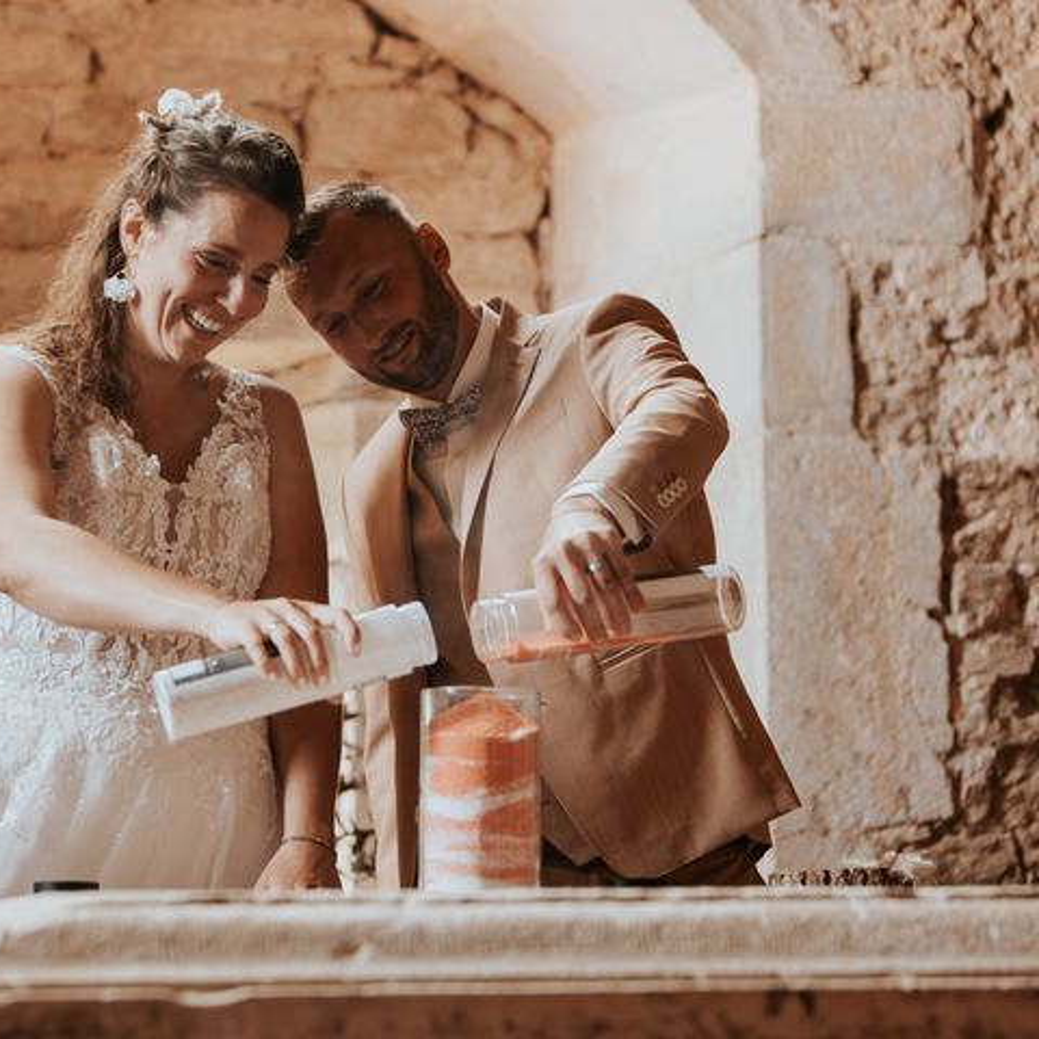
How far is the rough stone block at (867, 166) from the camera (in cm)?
361.7
